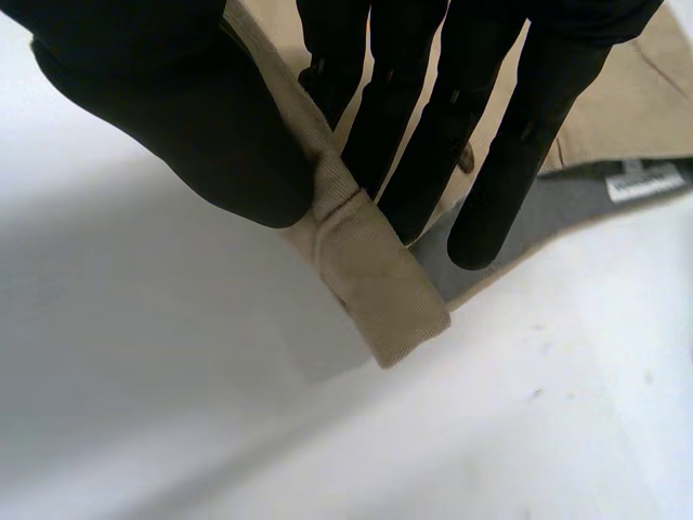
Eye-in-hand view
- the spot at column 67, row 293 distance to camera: 14.9 cm
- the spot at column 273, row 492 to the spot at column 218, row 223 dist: 10.8 cm
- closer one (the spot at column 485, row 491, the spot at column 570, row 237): the spot at column 485, row 491
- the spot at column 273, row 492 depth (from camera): 16.4 cm
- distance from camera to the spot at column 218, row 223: 17.4 cm
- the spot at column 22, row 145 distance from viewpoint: 15.1 cm
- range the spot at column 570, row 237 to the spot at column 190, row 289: 21.9 cm
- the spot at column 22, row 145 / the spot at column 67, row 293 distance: 5.5 cm
